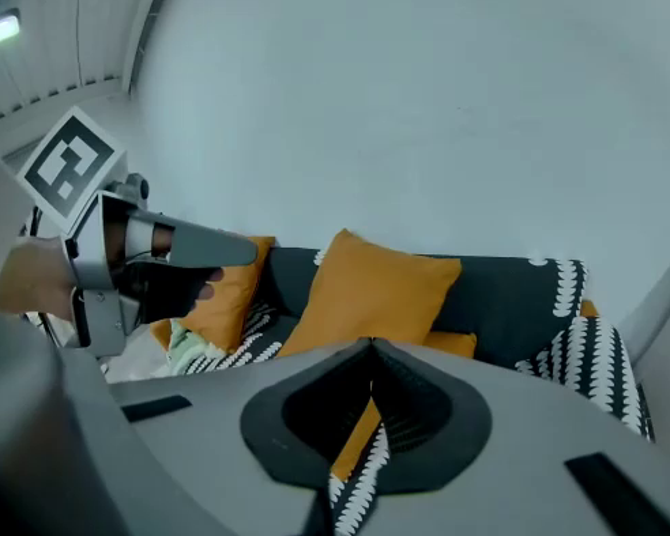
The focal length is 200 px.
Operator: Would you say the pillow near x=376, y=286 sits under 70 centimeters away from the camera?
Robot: yes
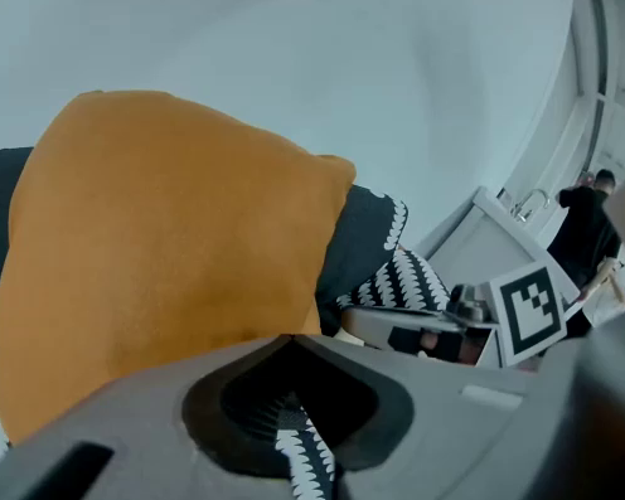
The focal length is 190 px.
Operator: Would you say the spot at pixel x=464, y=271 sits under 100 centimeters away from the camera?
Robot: yes
